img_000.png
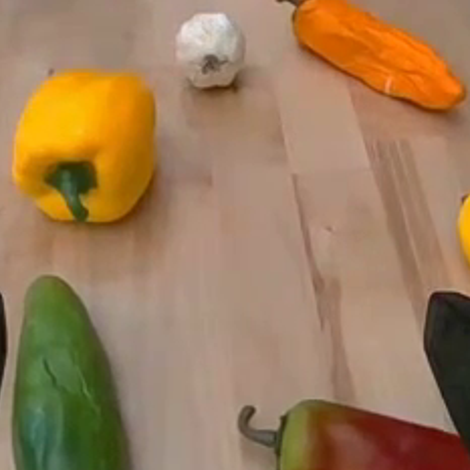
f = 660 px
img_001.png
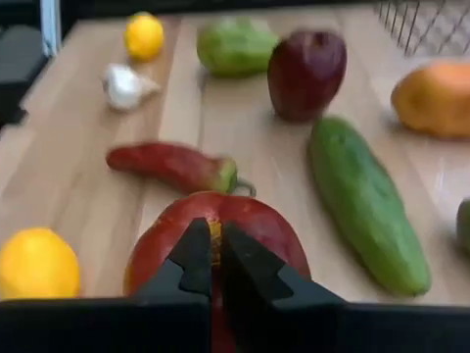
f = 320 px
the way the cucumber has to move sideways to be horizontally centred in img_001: left.
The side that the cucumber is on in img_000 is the left.
